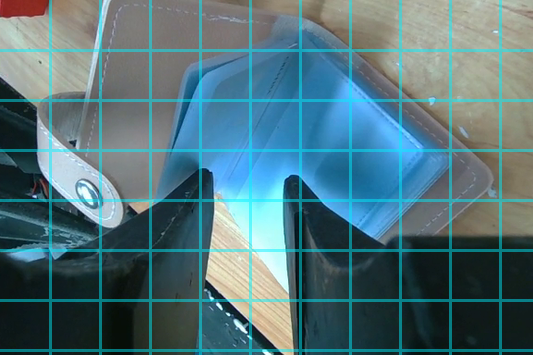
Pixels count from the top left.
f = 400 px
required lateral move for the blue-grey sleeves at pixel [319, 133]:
right
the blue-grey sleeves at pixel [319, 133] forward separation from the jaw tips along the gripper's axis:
0.01 m
